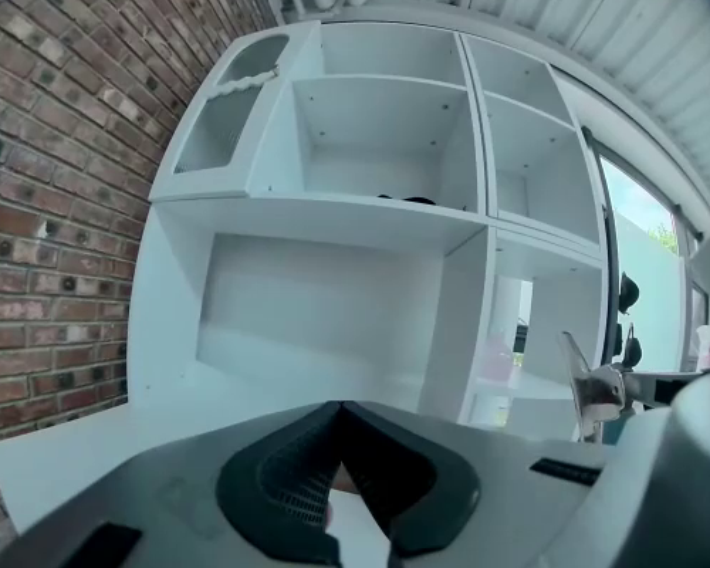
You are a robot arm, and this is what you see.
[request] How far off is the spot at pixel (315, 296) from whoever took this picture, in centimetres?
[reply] 62.0cm
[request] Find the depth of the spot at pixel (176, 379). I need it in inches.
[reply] 18.5in
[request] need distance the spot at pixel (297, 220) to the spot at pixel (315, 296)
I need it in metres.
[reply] 0.254m
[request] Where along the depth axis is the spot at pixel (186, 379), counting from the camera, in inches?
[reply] 19.7in
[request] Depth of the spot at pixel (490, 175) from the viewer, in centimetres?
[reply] 31.5cm
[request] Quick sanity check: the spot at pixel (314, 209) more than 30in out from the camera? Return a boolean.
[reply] false
